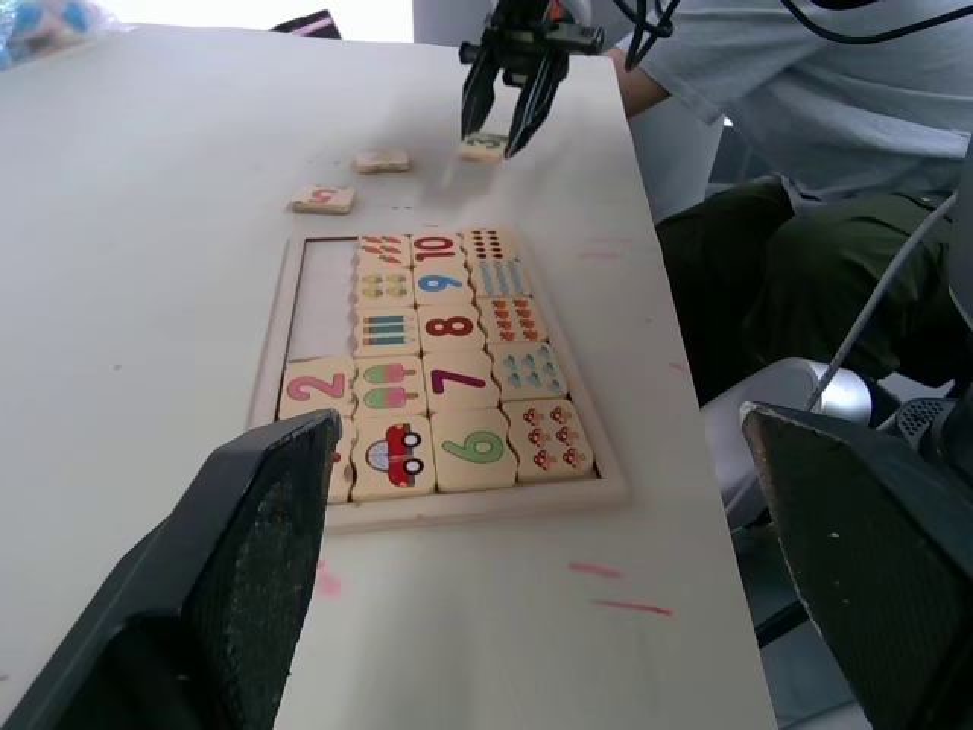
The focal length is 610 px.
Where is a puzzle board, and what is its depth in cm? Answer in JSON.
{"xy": [437, 350], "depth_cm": 25.8}
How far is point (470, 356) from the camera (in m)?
0.256
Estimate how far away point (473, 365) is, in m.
0.252
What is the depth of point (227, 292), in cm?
29.2
